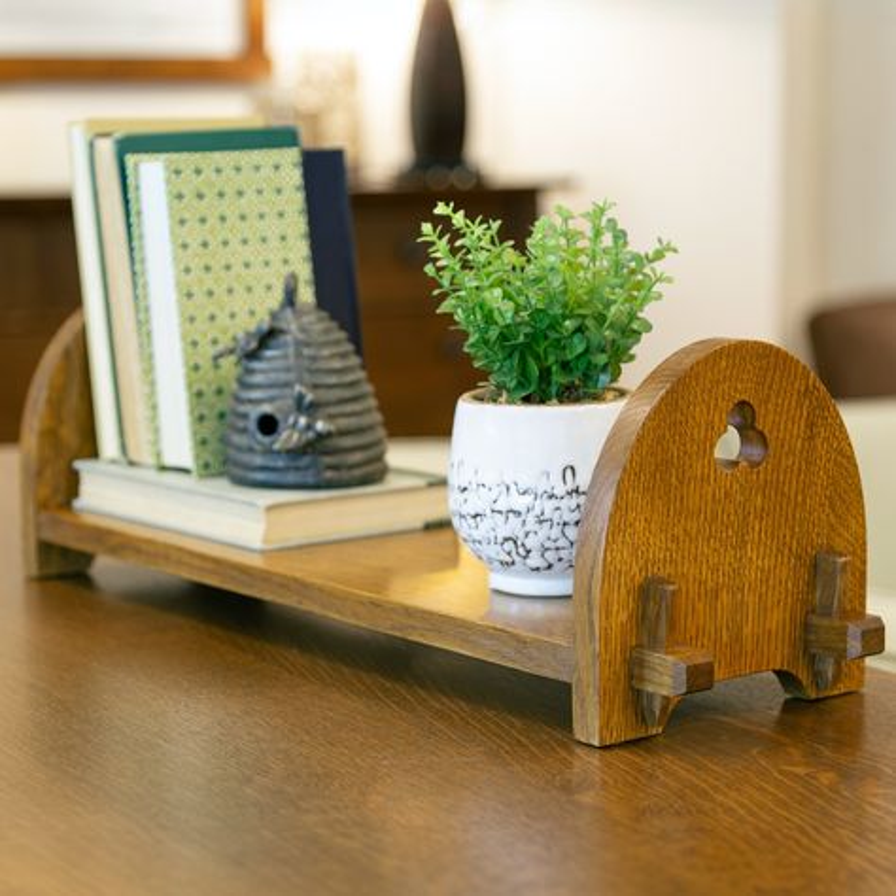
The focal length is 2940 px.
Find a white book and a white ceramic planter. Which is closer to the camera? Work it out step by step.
White book: pixel (259, 505), depth ≈ 166.1 cm
White ceramic planter: pixel (524, 486), depth ≈ 149.7 cm
Depths: 149.7 < 166.1
Closer: white ceramic planter
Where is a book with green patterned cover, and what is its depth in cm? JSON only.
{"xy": [210, 276], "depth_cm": 175.8}
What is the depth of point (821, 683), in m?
1.493
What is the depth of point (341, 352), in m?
1.701
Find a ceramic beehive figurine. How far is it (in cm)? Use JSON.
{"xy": [303, 405], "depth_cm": 168.5}
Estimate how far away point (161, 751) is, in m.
1.438
